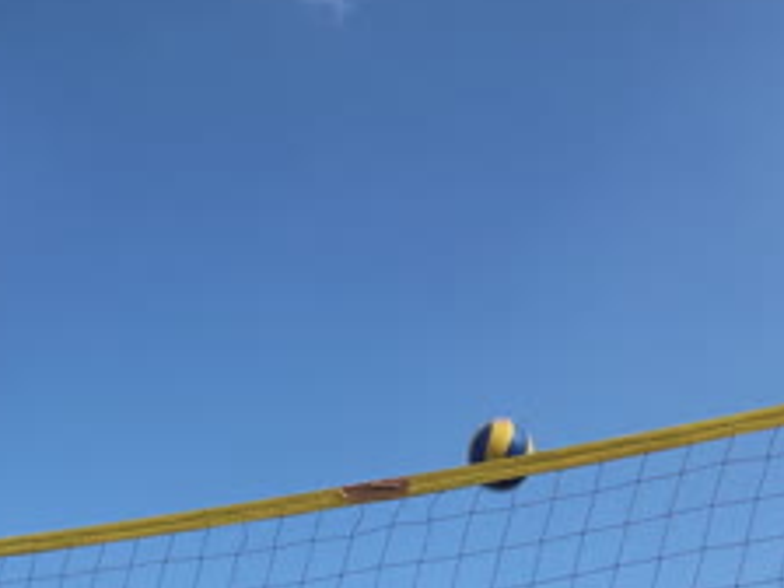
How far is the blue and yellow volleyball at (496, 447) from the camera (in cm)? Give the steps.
Edge pixels: (500, 417), (500, 491)
Physical span ~ 34.9 cm
Span in pixels = 491 - 417 = 74 px
Focal length ~ 1380 px
Distance from the camera = focal length * physical span / span in pixels = 1380 * 34.9 / 74 = 650.8 cm
